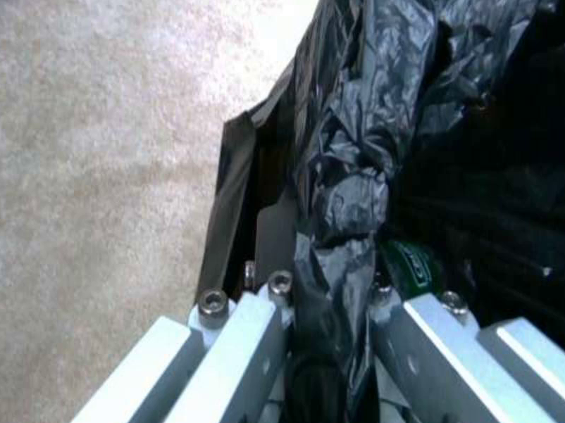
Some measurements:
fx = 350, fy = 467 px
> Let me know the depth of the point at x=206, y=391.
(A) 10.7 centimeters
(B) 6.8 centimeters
(B) 6.8 centimeters
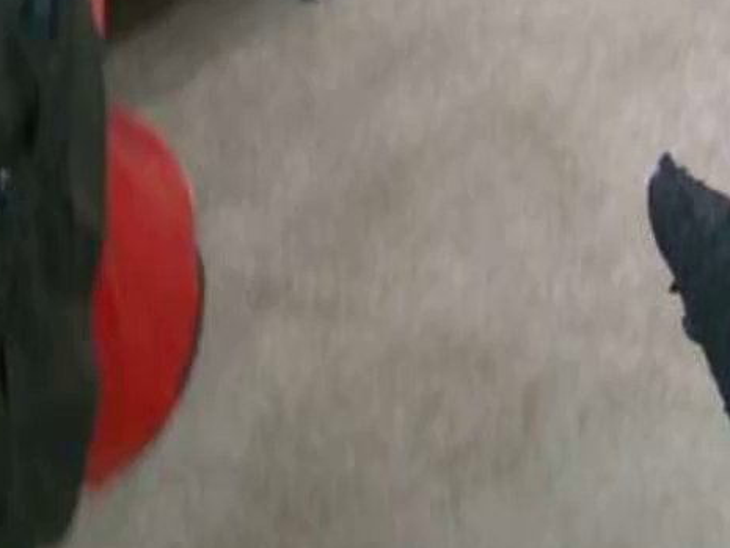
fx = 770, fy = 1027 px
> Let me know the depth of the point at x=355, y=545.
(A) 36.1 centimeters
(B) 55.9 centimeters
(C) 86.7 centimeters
(B) 55.9 centimeters
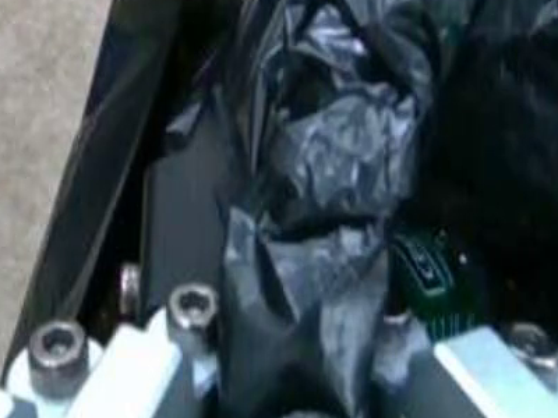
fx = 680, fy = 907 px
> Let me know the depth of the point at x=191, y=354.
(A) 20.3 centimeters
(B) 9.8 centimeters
(B) 9.8 centimeters
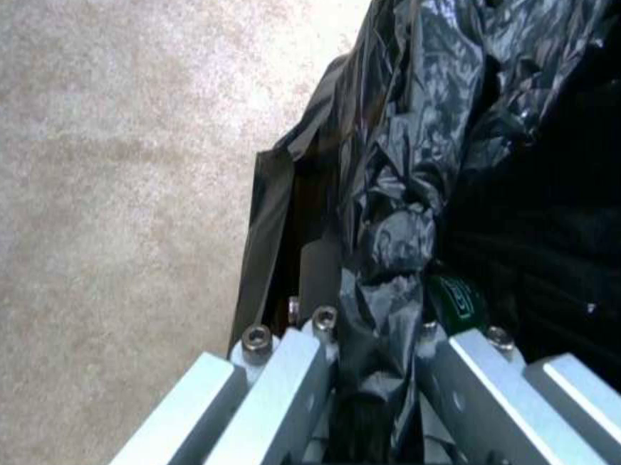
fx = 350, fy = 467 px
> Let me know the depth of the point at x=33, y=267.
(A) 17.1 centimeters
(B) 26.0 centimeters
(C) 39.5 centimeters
(C) 39.5 centimeters
